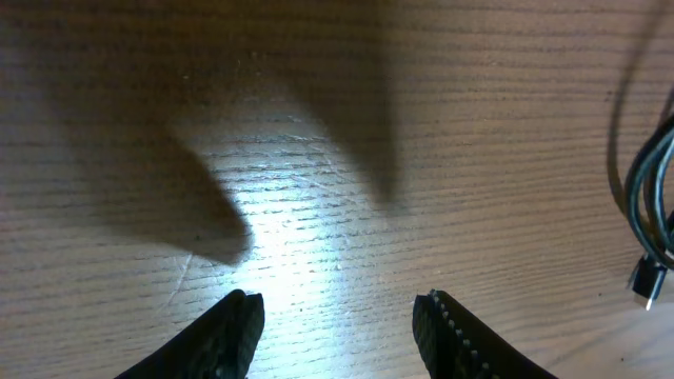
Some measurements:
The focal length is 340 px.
Determine if the end effector, advanced 5.3 cm along its pointing direction, would still be short of the black plug at x=649, y=274. (Y/N) -> Y
does the tool need to go right to center on the black plug at x=649, y=274
(Y/N) -> Y
